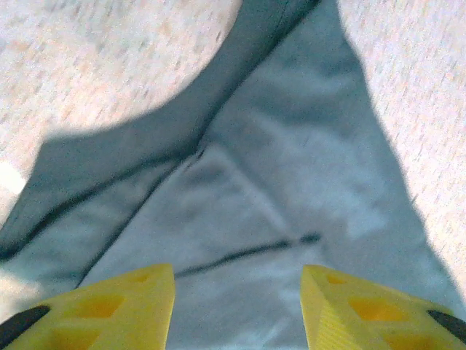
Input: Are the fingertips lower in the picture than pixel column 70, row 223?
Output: yes
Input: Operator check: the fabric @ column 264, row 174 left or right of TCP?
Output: right
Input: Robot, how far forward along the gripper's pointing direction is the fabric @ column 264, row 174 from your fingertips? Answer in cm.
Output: approx. 11.0cm
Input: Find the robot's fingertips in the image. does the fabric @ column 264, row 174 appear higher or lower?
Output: higher
